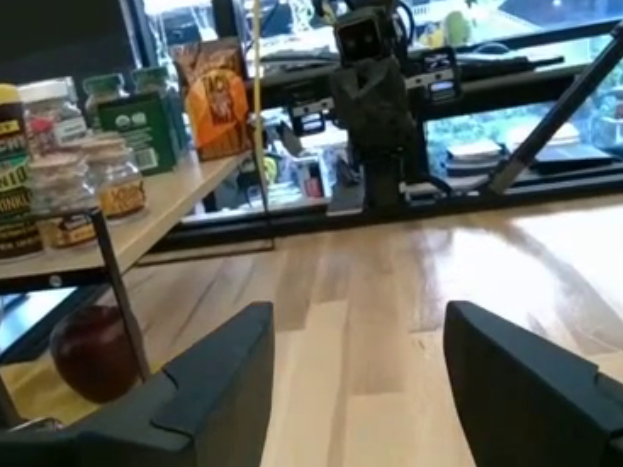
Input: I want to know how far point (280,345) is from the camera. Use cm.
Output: The distance from the camera to point (280,345) is 49.7 cm.
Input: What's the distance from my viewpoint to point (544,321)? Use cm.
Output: The camera is separated from point (544,321) by 45.9 cm.
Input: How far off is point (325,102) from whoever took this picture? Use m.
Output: Point (325,102) appears at a camera distance of 0.614 m.
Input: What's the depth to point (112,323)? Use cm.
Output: In camera coordinates, point (112,323) has a depth of 43.1 cm.
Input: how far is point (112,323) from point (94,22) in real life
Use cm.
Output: The 3D distance between point (94,22) and point (112,323) comes to 300.4 cm.
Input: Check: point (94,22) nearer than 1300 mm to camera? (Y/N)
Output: N
